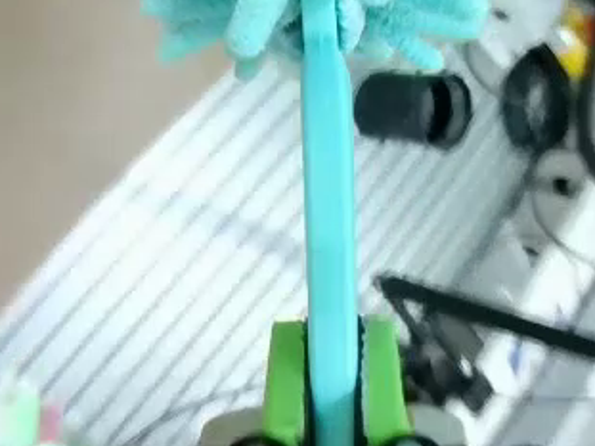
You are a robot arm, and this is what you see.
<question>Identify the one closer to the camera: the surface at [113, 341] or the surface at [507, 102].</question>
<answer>The surface at [113, 341], I think.</answer>
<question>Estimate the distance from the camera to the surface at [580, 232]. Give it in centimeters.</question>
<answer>About 89cm from the camera.</answer>
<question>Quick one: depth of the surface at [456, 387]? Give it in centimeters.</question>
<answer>Roughly 80cm from the viewpoint.</answer>
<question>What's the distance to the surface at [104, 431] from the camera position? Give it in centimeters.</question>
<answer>The surface at [104, 431] sits about 62cm away.</answer>
